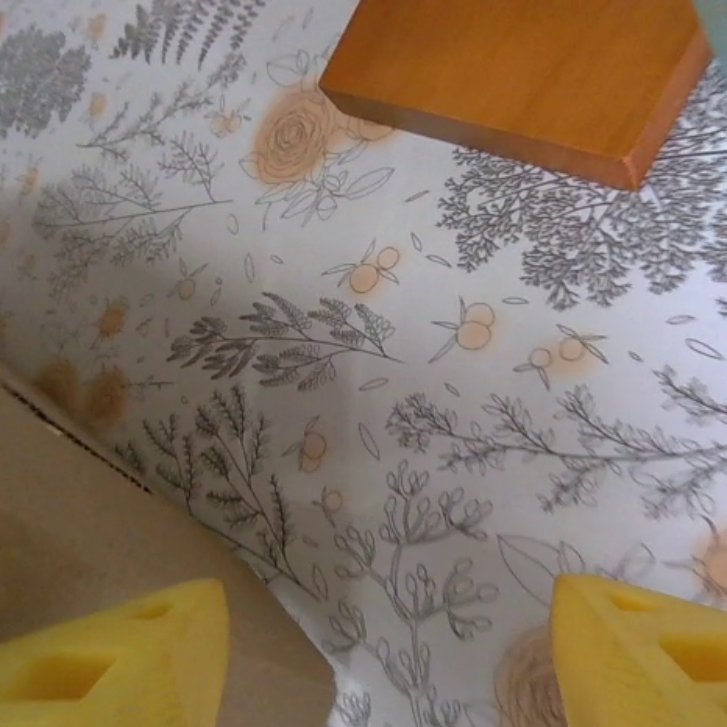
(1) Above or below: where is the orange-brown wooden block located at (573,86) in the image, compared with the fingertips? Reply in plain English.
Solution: In the image, the orange-brown wooden block located at (573,86) is above the fingertips.
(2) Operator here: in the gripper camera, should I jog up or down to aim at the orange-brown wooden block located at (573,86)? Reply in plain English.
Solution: Up, as the camera sees it.
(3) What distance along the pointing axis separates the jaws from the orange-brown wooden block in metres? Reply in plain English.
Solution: Around 0.115 m to go.
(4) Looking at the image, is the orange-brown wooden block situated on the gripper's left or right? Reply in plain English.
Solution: Going by the photo, right.
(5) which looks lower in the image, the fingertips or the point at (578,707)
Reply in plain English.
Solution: The point at (578,707) is lower in the image.
